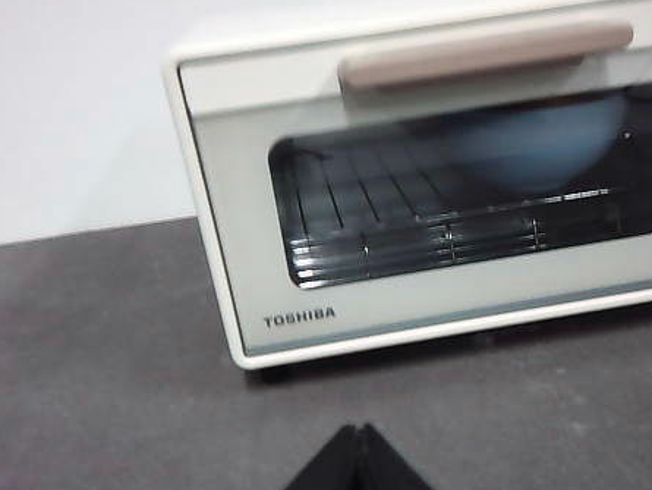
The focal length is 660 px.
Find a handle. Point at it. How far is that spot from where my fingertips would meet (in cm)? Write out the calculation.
Where the fingertips would meet: pixel (362, 472), depth ≈ 12.3 cm
Handle: pixel (497, 53), depth ≈ 30.5 cm
Forward = object depth − fingertip depth = 30.5 − 12.3 = 18.2 cm
Right of the fingertips ≈ 6.3 cm
Down from the fingertips ≈ -14.8 cm
Total distance = √(forward² + right² + down²) = √(18.2² + 6.3² + (-14.8)²) = 24.3 cm
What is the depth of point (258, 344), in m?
0.389
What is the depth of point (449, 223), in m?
0.373
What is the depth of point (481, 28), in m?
0.318
